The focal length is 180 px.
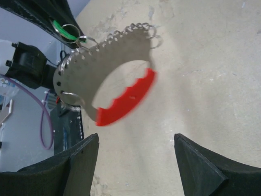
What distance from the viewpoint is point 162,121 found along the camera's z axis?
277mm

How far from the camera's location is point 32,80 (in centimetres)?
43.6

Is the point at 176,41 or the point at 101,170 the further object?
the point at 101,170

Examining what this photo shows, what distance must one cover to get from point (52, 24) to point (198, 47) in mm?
209

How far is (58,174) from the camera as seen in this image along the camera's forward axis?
7.3 centimetres

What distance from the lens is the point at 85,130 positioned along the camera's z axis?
406 mm

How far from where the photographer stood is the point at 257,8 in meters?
0.229

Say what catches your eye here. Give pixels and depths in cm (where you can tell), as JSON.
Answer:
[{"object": "green key", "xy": [60, 30], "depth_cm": 16.5}, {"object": "keyring", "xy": [81, 71]}]

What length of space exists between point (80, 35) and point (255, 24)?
22.3 cm

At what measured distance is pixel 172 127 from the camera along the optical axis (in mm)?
262

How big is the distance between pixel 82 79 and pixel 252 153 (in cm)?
19.8

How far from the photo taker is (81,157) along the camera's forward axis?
0.336 ft

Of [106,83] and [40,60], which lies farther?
[40,60]

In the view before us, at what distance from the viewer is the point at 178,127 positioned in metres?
0.257

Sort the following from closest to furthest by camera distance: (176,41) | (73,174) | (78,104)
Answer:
(73,174) < (78,104) < (176,41)

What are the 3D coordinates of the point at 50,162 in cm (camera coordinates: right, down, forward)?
(-3.8, 3.0, 8.5)

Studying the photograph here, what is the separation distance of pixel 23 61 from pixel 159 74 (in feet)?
1.035

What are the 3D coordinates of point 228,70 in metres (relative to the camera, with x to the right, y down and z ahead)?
(0.132, -0.037, 0.232)
